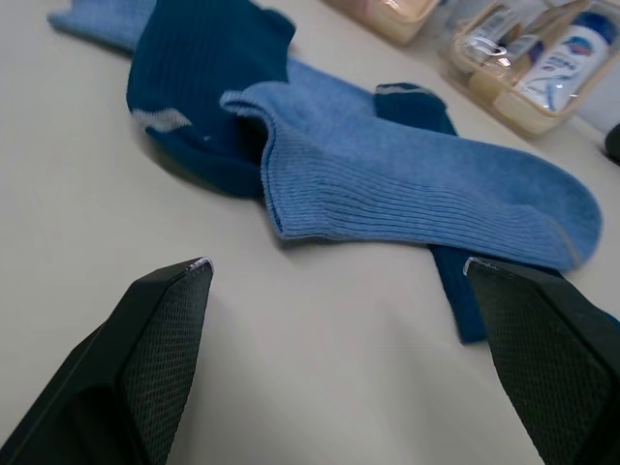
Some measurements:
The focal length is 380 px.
(1) In this picture, how far from the camera is the spot at x=545, y=322? Measure in centimeters.
Solution: 7
(2) Work out whether the spot at x=434, y=339 or the spot at x=278, y=419 is the more distant one.
Solution: spot at x=434, y=339
(3) Looking at this photo, what's the depth of the spot at x=133, y=17? Measure in centimeters.
Solution: 19
(4) Along the viewing direction, how far away is the spot at x=194, y=74? Measure in centimeters.
Solution: 17
(5) does the spot at x=285, y=376 sit closer to the lens than the spot at x=592, y=212 does
Solution: Yes.
